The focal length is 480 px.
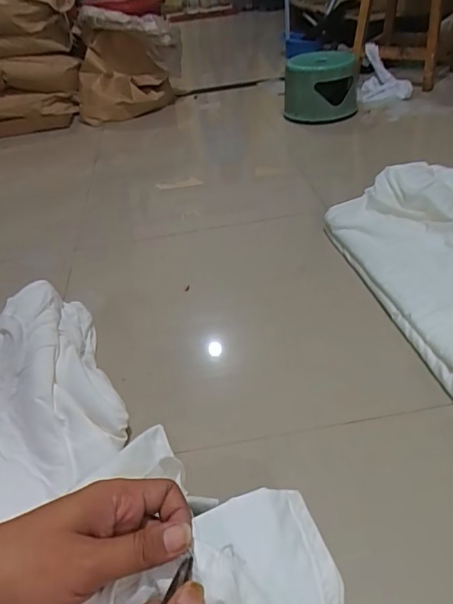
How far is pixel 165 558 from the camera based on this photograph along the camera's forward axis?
0.965ft

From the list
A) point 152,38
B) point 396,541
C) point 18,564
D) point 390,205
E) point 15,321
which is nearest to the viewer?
point 18,564

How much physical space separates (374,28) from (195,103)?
779mm

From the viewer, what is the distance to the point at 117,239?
1.154 metres

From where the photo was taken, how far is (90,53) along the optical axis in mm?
1746

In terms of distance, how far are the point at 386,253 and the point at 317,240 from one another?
208 millimetres

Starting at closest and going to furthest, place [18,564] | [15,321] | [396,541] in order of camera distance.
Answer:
1. [18,564]
2. [396,541]
3. [15,321]

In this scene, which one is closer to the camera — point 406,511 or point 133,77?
point 406,511

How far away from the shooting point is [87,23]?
1.646 meters

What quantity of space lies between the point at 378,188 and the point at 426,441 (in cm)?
56.8

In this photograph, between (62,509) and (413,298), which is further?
(413,298)

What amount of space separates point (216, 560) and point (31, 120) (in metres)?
1.872

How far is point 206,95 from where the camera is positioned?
2.027m

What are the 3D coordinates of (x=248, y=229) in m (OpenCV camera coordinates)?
(0.052, -0.174, 1.139)

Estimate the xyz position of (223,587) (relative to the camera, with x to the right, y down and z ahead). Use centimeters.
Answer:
(-0.2, 17.8, 29.8)

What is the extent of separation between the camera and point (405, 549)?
1.739ft

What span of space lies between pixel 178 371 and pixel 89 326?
0.663 ft

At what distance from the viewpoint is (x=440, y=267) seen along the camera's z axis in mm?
826

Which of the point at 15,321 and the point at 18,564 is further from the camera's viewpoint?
the point at 15,321

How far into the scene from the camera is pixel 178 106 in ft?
6.384

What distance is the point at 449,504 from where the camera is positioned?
0.547 metres

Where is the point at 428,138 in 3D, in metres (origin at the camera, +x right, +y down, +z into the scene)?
(0.714, -0.575, 1.683)

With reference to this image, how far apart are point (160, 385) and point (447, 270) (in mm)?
521
